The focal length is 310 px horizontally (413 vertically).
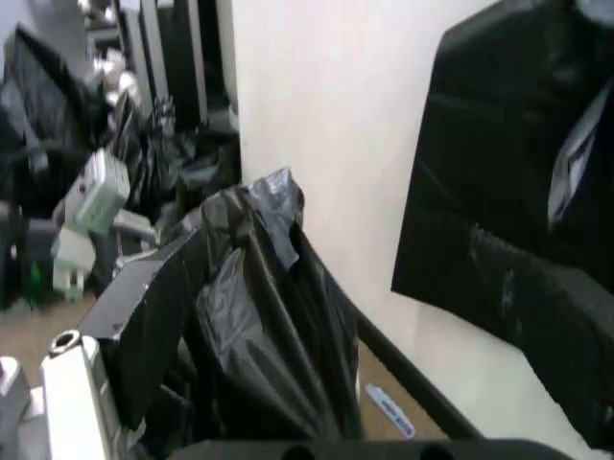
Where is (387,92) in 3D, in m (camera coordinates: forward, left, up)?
(0.506, -0.137, 0.171)

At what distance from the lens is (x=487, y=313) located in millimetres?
424

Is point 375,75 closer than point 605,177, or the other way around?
point 605,177

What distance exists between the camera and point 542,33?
0.29 m

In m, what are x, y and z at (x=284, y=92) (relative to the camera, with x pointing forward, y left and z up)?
(0.724, 0.043, 0.244)

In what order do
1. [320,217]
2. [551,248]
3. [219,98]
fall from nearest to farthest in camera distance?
[551,248] < [320,217] < [219,98]

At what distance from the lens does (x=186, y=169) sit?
35.30 inches

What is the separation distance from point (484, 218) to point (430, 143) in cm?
9.4

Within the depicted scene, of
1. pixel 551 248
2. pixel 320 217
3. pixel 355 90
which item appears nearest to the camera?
pixel 551 248

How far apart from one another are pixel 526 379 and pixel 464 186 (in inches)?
9.68

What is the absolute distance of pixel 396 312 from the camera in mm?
617

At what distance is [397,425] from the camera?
58.8 centimetres

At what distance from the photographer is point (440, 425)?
581 millimetres

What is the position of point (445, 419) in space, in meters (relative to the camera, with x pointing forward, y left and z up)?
(0.571, -0.264, -0.259)

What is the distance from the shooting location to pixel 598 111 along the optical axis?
268 millimetres

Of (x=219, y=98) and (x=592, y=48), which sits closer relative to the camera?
(x=592, y=48)

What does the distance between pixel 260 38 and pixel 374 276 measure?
497 millimetres

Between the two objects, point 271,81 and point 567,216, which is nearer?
point 567,216

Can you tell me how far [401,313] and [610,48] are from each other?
1.390 ft

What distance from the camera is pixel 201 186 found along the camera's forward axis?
91.5 cm

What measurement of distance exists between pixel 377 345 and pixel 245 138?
0.58 meters

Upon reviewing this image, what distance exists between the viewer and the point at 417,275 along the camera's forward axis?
0.46 meters

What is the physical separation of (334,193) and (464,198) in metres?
0.33
